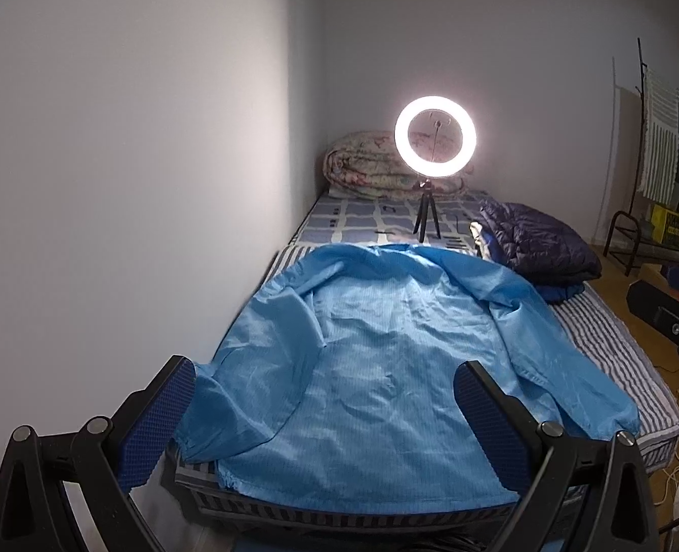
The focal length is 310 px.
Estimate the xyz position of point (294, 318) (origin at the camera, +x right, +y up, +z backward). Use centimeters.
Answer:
(-8.2, -7.8, -56.9)

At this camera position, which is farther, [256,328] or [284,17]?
[284,17]

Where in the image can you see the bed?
[625, 352]

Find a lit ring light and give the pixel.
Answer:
(436, 135)

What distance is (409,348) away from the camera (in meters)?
0.533

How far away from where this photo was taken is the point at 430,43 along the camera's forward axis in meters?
1.408

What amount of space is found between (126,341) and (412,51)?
75.82 inches

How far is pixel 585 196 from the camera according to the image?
5.799 ft

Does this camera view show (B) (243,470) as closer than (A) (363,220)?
Yes

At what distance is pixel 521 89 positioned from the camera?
58.09 inches

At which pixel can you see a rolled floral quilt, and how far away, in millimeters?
(361, 165), 1434 millimeters

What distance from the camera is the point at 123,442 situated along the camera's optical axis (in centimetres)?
5.7

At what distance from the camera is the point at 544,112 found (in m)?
1.527

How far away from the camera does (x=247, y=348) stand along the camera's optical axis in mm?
513

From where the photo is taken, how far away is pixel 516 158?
1710 millimetres

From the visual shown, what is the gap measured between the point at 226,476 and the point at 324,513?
0.127 metres

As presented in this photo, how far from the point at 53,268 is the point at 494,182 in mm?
2131

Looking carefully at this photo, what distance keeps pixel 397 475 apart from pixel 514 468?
0.322 meters

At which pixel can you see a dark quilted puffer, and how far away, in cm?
[538, 251], 63.6 cm

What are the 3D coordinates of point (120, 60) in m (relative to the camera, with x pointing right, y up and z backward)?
(-0.235, 0.239, -0.216)
